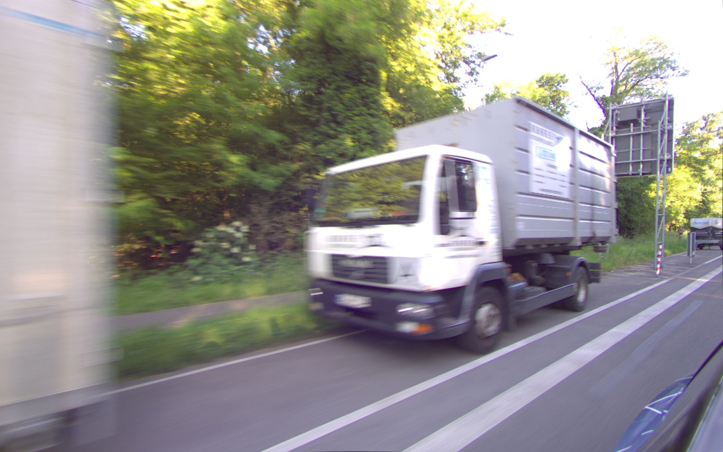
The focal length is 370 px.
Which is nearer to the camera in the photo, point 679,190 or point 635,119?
point 635,119

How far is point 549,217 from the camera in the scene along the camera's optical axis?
19.0ft

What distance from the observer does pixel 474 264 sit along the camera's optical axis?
430 centimetres

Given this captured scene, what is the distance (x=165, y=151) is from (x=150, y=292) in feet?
11.0

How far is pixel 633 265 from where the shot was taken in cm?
1416

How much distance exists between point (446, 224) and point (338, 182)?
81.0 inches

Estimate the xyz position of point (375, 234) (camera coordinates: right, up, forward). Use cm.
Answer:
(22, -14, 429)

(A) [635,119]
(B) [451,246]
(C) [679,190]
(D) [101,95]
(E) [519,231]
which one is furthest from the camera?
(C) [679,190]

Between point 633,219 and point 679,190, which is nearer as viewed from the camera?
point 633,219

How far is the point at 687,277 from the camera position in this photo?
10798mm

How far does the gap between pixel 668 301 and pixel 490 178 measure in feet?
18.2

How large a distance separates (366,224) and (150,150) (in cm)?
836

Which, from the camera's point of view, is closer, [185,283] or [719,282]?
[185,283]

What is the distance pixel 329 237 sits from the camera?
5.00 m

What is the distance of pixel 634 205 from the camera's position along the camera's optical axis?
101 feet

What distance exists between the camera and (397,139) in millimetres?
6763

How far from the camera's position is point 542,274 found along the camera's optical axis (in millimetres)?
6394

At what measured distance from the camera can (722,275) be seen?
11243 mm

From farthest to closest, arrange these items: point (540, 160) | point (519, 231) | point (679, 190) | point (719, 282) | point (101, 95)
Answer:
point (679, 190) > point (719, 282) > point (540, 160) > point (519, 231) > point (101, 95)

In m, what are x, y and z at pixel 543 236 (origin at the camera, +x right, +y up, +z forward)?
(2.82, -0.21, 5.63)

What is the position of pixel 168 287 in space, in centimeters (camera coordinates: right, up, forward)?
(-419, -141, 830)

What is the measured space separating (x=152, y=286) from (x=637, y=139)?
17.8m

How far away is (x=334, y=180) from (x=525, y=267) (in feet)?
11.3
